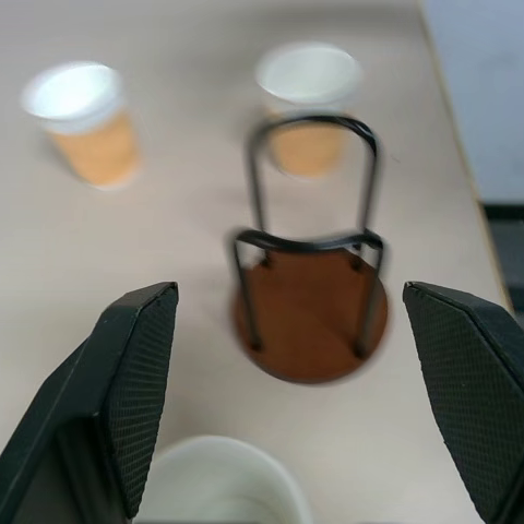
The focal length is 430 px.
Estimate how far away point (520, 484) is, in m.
0.062
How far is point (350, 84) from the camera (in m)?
0.301
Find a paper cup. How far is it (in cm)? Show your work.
Position in the image: (76, 103)
Edge pixels: (58, 148), (124, 95)
Size in pixels = sqrt((124 - 58)^2 + (148 - 95)^2) = 85 px
Real size: about 6.9 cm
Depth = focal length * real size / size in pixels = 430 * 6.9 / 85 = 34.9 cm
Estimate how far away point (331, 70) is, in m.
0.316
